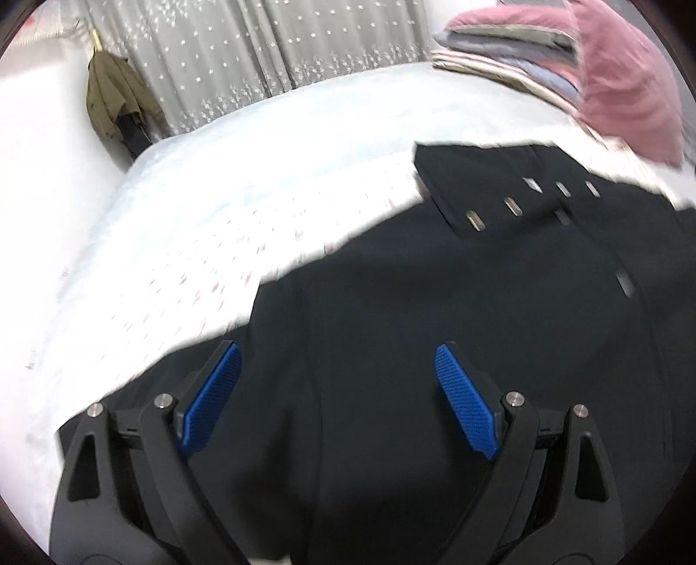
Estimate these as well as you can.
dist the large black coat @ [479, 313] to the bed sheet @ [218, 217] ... 336 mm
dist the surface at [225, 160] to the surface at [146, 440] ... 548 mm
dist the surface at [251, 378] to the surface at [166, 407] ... 103 mm
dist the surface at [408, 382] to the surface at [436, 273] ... 83 mm
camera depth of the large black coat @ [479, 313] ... 159 mm
